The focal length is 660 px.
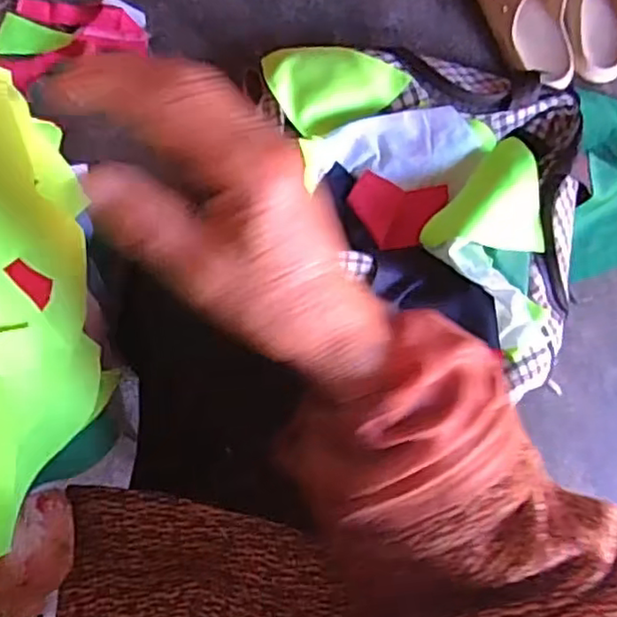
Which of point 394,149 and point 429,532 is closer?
point 429,532

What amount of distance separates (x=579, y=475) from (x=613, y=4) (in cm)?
60.9

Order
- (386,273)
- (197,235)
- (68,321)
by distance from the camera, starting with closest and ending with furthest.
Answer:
(197,235), (68,321), (386,273)

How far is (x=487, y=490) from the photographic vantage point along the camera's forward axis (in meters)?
0.286

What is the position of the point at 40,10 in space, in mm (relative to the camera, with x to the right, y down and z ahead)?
(-314, -350, 775)

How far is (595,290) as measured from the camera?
2.843ft

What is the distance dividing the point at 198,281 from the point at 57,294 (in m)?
0.102

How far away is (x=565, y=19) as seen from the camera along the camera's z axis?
2.820 feet

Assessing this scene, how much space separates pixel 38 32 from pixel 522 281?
2.105ft

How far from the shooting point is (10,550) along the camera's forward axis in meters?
0.301

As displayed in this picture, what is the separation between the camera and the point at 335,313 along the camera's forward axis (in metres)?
0.260

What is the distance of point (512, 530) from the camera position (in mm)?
296

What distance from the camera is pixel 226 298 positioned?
0.794 ft

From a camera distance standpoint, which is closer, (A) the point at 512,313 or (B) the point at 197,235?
(B) the point at 197,235

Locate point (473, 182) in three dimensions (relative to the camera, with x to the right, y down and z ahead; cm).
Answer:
(18.9, -14.5, 76.2)

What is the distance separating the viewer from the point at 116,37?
30.33 inches

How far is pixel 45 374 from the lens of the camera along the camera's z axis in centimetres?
29.8

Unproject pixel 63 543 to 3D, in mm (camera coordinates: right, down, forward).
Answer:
(-125, 120, 336)

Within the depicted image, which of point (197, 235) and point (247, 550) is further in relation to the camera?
point (247, 550)

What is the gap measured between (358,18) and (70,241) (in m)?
0.659

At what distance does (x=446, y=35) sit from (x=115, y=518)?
75.1 cm

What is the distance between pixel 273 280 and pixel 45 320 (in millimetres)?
122

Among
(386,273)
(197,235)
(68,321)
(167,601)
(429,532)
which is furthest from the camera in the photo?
(386,273)
